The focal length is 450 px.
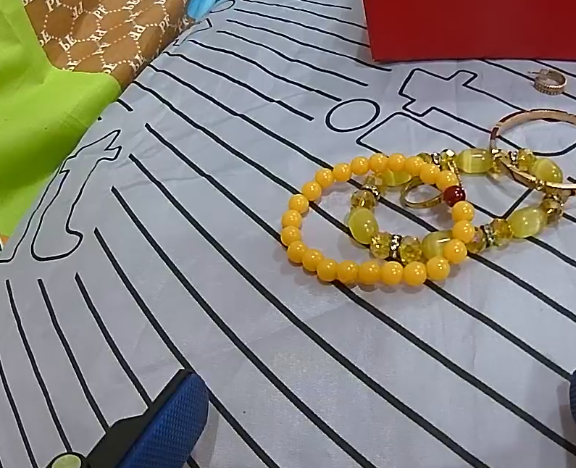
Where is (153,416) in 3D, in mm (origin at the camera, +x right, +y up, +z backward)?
(-33, -42, -96)

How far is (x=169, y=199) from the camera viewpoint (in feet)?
0.653

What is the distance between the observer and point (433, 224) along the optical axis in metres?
0.153

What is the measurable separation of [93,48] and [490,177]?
330 millimetres

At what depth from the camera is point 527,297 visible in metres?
0.124

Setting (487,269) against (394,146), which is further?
(394,146)

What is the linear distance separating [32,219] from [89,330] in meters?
0.102

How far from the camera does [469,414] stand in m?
0.107

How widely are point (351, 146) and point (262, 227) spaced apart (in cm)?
5.4

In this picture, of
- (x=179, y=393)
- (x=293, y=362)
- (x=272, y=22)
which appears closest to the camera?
(x=179, y=393)

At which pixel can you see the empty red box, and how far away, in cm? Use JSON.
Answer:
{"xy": [552, 17], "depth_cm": 17.8}

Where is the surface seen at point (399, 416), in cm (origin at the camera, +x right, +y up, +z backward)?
(2.9, -5.1, -11.3)

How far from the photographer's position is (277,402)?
126mm

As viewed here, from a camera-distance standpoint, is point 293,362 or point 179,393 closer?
point 179,393

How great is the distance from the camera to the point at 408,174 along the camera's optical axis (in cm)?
16.1

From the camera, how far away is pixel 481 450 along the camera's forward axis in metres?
0.099

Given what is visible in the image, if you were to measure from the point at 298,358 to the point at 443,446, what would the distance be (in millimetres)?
51

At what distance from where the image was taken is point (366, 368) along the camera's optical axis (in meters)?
0.125
